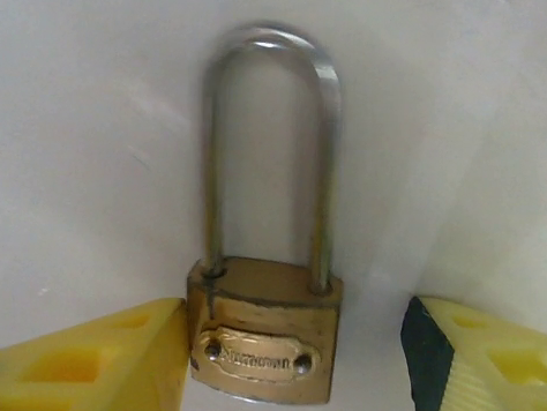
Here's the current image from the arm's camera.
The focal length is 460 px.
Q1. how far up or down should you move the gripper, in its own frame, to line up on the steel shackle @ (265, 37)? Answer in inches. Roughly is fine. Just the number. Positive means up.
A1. 2

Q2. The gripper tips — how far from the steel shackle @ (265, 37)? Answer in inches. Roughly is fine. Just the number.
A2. 2

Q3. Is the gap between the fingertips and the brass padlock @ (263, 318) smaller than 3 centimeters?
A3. yep

